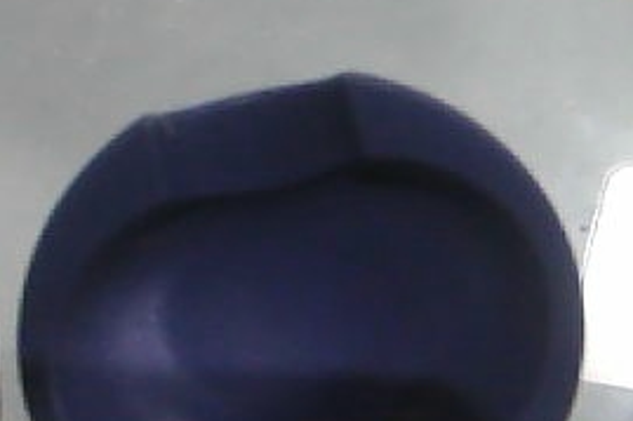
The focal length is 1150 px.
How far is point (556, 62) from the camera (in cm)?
17.9
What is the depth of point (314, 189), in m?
0.120
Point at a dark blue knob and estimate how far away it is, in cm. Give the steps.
Location: (302, 332)
Edge pixels: (24, 396), (577, 271)
Apparent size = sqrt((577 - 24)^2 + (396 - 271)^2) = 567 px
Physical size: about 5.9 cm
Depth = focal length * physical size / apparent size = 1150 * 5.9 / 567 = 12.0 cm
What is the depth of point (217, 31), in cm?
17.6
